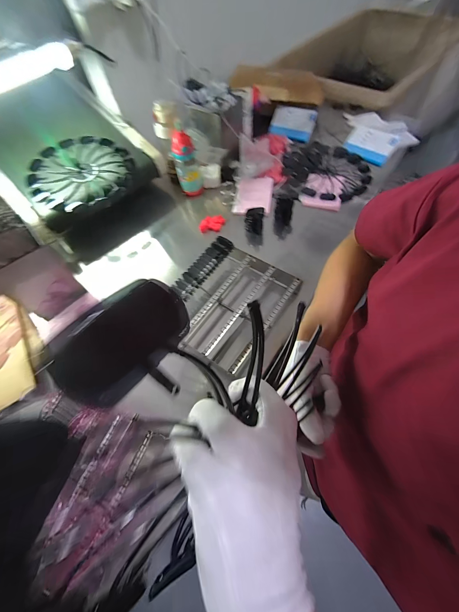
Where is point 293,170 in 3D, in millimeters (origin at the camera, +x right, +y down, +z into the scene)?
(242, -513, 953)

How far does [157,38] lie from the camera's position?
879 mm

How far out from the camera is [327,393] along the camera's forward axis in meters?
0.328

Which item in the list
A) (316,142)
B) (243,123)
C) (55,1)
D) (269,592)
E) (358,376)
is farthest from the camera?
(316,142)

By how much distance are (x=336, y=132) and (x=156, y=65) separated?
2.479ft

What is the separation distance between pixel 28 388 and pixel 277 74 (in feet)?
4.878

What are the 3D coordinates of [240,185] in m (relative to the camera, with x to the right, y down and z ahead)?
(0.042, -0.442, 0.921)

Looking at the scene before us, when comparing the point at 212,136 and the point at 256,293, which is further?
the point at 212,136

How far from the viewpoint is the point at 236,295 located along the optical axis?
77.3 centimetres

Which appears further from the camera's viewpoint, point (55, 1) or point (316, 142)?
point (316, 142)

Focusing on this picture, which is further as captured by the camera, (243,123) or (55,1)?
(243,123)

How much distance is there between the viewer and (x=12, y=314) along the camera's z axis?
709 millimetres

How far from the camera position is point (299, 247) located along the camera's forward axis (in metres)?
1.613

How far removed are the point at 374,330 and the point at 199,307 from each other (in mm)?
542

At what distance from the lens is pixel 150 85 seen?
0.957m

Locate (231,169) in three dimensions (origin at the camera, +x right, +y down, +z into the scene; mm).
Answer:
(6, -564, 1037)

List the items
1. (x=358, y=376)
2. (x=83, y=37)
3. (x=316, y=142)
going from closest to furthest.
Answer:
1. (x=358, y=376)
2. (x=83, y=37)
3. (x=316, y=142)

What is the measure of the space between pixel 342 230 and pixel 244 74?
99.2 cm

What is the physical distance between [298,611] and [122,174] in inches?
39.91

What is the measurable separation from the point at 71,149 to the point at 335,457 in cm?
114.2

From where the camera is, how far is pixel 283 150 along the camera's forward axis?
1019 millimetres

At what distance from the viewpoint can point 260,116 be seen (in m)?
1.039

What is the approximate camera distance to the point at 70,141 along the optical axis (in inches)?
34.30
